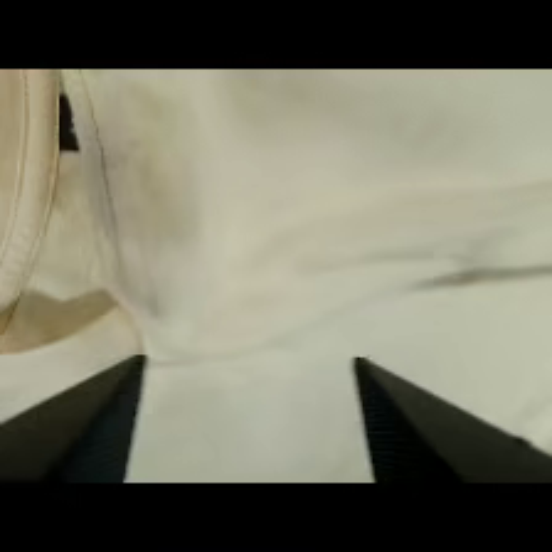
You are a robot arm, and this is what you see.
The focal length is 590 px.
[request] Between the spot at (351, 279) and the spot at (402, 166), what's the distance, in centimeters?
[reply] 5.5 cm
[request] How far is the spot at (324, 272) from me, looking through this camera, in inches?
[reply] 10.2 in
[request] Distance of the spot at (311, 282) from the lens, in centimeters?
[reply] 25.9 cm
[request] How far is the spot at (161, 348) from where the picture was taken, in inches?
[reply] 9.4 in
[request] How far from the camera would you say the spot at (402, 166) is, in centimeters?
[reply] 25.3 cm
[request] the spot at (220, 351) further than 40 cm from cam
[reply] Nope
